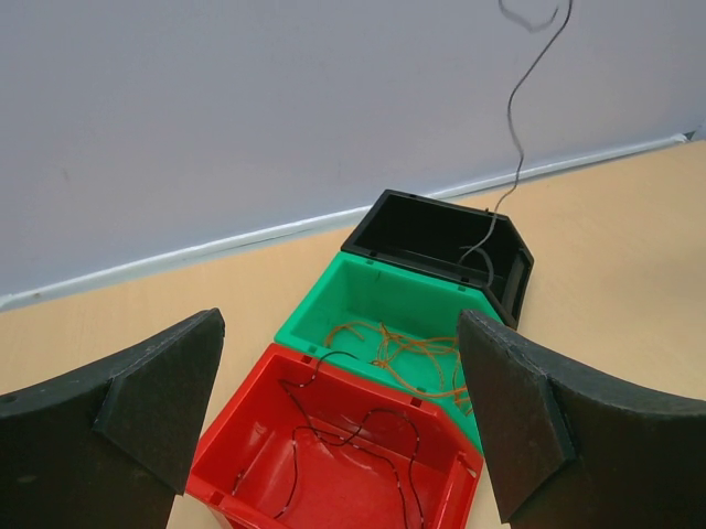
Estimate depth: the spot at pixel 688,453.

Estimated at 2 in.

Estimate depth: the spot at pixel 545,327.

Estimated at 17 in.

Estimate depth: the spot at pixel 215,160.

Estimated at 19 in.

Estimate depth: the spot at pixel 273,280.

Estimated at 20 in.

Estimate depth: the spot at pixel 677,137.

Estimated at 30 in.

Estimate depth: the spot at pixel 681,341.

Estimated at 17 in.

